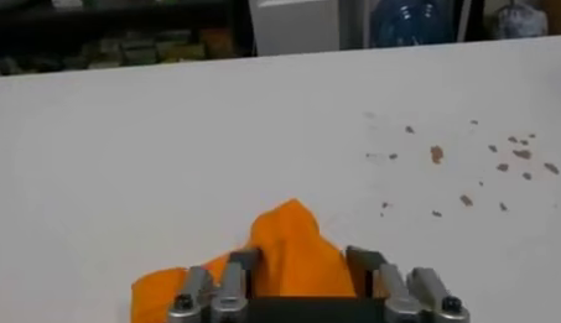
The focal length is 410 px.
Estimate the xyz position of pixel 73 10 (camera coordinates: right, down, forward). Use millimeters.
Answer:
(-770, -562, 1520)

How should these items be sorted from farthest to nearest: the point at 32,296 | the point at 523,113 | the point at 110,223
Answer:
the point at 523,113, the point at 110,223, the point at 32,296

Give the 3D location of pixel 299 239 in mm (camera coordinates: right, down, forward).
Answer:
(12, 48, 250)

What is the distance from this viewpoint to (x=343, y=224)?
0.830ft

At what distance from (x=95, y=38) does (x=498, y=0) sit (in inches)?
65.62

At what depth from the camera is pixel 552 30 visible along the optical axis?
1474 millimetres

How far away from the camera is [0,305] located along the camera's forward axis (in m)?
0.242

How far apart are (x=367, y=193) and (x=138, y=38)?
1.723 metres

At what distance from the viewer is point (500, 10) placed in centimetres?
149.4

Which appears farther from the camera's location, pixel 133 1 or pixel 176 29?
pixel 176 29

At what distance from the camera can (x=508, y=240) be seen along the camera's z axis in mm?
230

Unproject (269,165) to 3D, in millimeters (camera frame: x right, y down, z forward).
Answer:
(-8, 3, 300)

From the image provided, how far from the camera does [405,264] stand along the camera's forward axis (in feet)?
0.749

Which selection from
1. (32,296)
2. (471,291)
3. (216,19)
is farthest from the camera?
(216,19)

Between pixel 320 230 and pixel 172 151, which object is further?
pixel 172 151

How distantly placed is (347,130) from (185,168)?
128 millimetres

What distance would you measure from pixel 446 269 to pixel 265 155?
0.148 metres

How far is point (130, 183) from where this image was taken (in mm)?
304

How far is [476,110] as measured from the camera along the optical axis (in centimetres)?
31.4

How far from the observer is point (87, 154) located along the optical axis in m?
0.336

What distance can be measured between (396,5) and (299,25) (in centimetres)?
37.4

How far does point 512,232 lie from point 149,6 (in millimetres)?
1493
